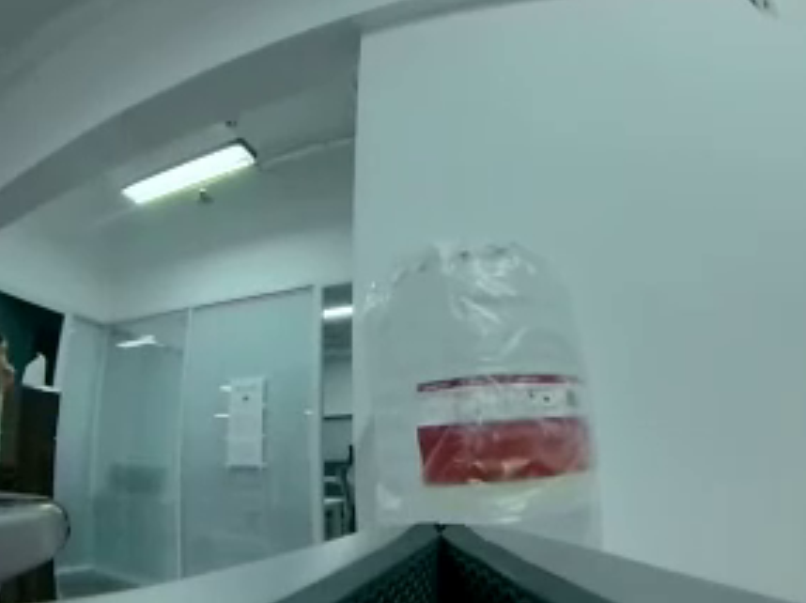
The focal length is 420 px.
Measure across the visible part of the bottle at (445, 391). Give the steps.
True size: about 22.6 cm
Opposite edges: (367, 391), (584, 391)
Size in the image = 584 - 367 = 217 px
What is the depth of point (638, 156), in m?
0.728
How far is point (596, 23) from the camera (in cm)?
84.9
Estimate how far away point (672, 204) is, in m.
0.688
